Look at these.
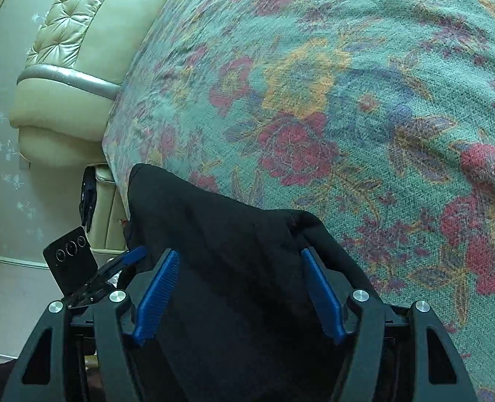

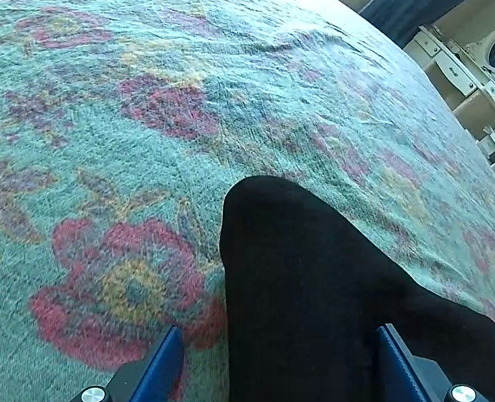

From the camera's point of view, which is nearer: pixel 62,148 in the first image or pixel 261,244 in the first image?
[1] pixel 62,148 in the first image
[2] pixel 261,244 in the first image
2
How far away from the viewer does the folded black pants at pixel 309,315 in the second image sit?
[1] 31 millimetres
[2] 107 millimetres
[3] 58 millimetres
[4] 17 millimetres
2
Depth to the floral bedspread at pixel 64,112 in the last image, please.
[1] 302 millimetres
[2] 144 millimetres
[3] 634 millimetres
2
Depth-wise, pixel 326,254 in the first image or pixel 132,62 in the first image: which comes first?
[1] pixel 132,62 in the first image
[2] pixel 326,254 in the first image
2
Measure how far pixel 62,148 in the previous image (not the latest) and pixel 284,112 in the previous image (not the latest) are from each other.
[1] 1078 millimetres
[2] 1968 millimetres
1
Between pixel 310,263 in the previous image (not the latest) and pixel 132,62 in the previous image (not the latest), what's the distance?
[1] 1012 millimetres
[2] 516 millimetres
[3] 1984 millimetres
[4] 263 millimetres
1
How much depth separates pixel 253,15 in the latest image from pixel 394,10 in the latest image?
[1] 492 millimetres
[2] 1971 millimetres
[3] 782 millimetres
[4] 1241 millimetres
2
